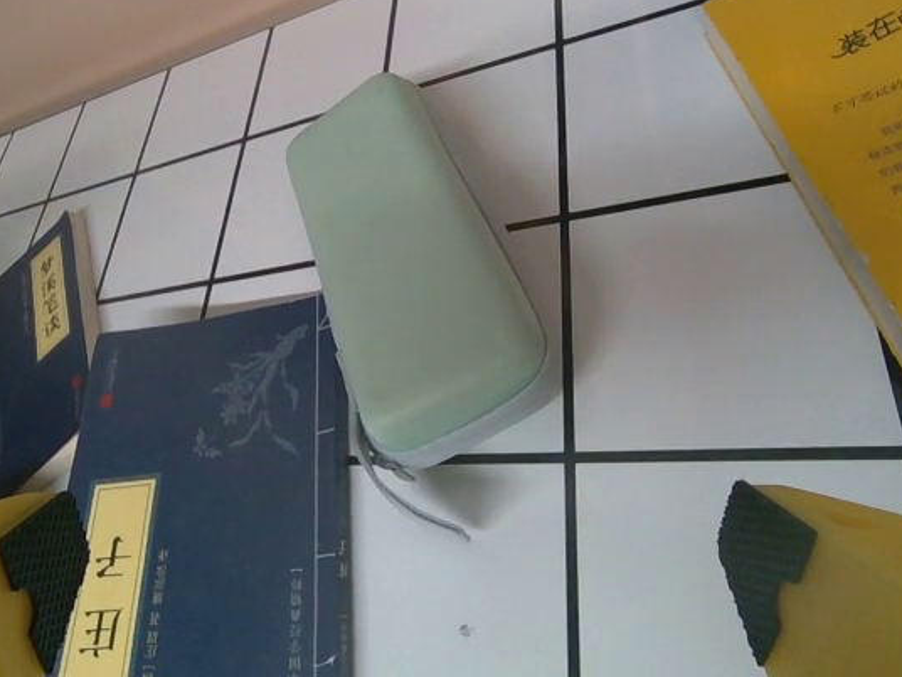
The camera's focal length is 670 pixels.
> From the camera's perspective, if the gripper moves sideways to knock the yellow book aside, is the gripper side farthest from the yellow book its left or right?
left
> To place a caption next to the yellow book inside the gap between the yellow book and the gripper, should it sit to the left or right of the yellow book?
left
